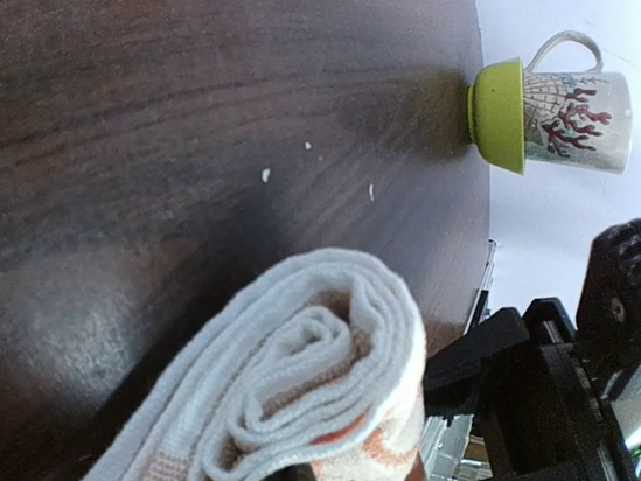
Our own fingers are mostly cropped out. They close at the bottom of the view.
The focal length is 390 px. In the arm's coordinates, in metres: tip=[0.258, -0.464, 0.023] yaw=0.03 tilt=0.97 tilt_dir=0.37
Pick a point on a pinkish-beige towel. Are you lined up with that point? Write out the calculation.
Pinkish-beige towel: at (305, 371)
Going straight down, the gripper lands at: (281, 470)
Offset right in the image: about -0.005 m (measured in the arm's xy plane; from this camera angle, the point appears right of the landing spot)
Offset up in the image: about 0.033 m
Image right, in the arm's axes = (cos(yaw), sin(yaw)) = (cos(0.03), sin(0.03)) = (1.000, 0.030)
Image up, in the arm's axes = (-sin(yaw), cos(yaw)) = (-0.030, 1.000)
Move = offset right * image right + offset up * image up = -0.005 * (1.000, 0.030) + 0.033 * (-0.030, 1.000) = (-0.006, 0.033) m
New position = tip + move = (0.258, -0.464) + (-0.006, 0.033) = (0.252, -0.431) m
Distance to move = sqrt((-0.006)^2 + 0.033^2) = 0.034 m
Lined up (within 0.02 m)? 0.034 >= 0.02, so no
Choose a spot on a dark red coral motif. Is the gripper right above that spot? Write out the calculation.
Dark red coral motif: at (566, 131)
Going straight down, the gripper lands at: (281, 470)
Offset right in the image: about 0.283 m
Offset up in the image: about 0.140 m
Image right, in the arm's axes = (cos(yaw), sin(yaw)) = (cos(0.03), sin(0.03)) = (1.000, 0.030)
Image up, in the arm's axes = (-sin(yaw), cos(yaw)) = (-0.030, 1.000)
Move = offset right * image right + offset up * image up = 0.283 * (1.000, 0.030) + 0.140 * (-0.030, 1.000) = (0.279, 0.148) m
New position = tip + move = (0.258, -0.464) + (0.279, 0.148) = (0.537, -0.316) m
Distance to move = sqrt(0.279^2 + 0.148^2) = 0.316 m
Lined up (within 0.02 m)? 0.316 >= 0.02, so no
